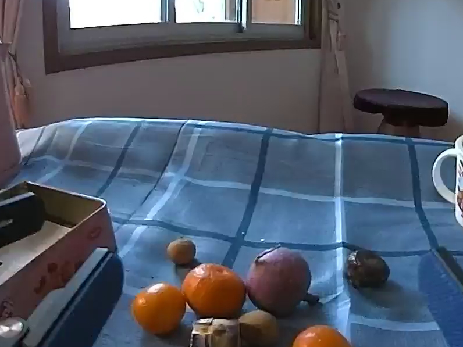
1. Width of the reddish-purple round fruit located at (x=280, y=274) greater than 3 centimetres?
yep
2. Which of these two is further from the camera: the reddish-purple round fruit located at (x=280, y=274), the dark wrinkled fruit located at (x=364, y=269)?
the dark wrinkled fruit
3. The reddish-purple round fruit located at (x=280, y=274) to the small brown fruit located at (x=257, y=326), how far in cm? Spell it out.
four centimetres
